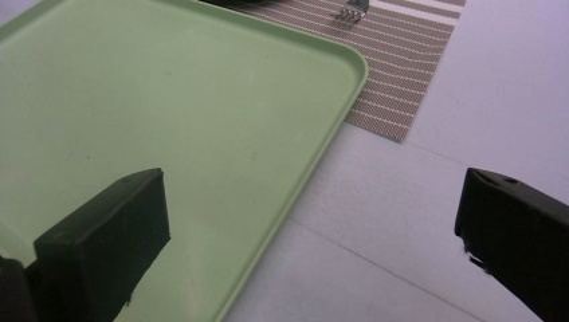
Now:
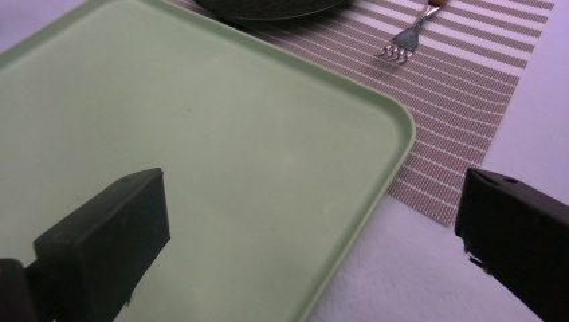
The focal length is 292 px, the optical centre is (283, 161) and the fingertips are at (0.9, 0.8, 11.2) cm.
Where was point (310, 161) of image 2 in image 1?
[280, 104]
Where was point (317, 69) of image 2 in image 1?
[281, 30]
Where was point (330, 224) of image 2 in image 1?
[300, 150]
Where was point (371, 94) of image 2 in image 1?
[329, 45]
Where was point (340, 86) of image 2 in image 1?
[302, 43]
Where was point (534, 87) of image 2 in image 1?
[468, 33]
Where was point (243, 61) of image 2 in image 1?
[215, 30]
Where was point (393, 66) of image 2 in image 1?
[348, 25]
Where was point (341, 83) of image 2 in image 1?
[302, 40]
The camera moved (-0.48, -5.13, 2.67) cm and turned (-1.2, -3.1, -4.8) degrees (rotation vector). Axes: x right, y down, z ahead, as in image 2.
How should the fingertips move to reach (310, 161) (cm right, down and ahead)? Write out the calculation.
Match in image 1: (280, 104)
Lens distortion: small
Corrected for the turn = (280, 104) rotated by (1.2, 3.1, 4.8) degrees = (301, 98)
Disparity in y = 98 - 161 = -63 px
Pixels from centre = 98 - 161 = -63 px
Depth = (focal length · move down - pixels from centre · move ahead) / disparity = (292 · (-5.13) - (-63) · 2.67) / (-63) = (-1497.96 - (-168.21)) / (-63) = -1329.75 / (-63) = 21.1 cm
Right of the camera = (x - centre x) · depth / focal length = (310 - 283) · 21.1 / 292 = 2.0 cm
Down from the camera = (y - centre y) · depth / focal length = (161 - 161) · 21.1 / 292 = 0.0 cm
Offset = (right, down, depth) - fingertips = (2.0, 0.0, 21.1) - (0.9, 0.8, 11.2) = (1.1, -0.8, 9.9) cm
Is that point where the fingertips would close? no
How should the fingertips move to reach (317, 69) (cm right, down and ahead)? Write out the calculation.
Match in image 1: (281, 30)
Lens distortion: small
Corrected for the turn = (281, 30) rotated by (1.2, 3.1, 4.8) degrees = (308, 23)
Disparity in y = 23 - 69 = -46 px
Pixels from centre = 23 - 161 = -138 px
Depth = (focal length · move down - pixels from centre · move ahead) / disparity = (292 · (-5.13) - (-138) · 2.67) / (-46) = (-1497.96 - (-368.46)) / (-46) = -1129.5 / (-46) = 24.6 cm
Right of the camera = (x - centre x) · depth / focal length = (317 - 283) · 24.6 / 292 = 2.9 cm
Down from the camera = (y - centre y) · depth / focal length = (69 - 161) · 24.6 / 292 = -7.8 cm
Offset = (right, down, depth) - fingertips = (2.9, -7.8, 24.6) - (0.9, 0.8, 11.2) = (2.0, -8.6, 13.4) cm
Is that point where the fingertips would close? no
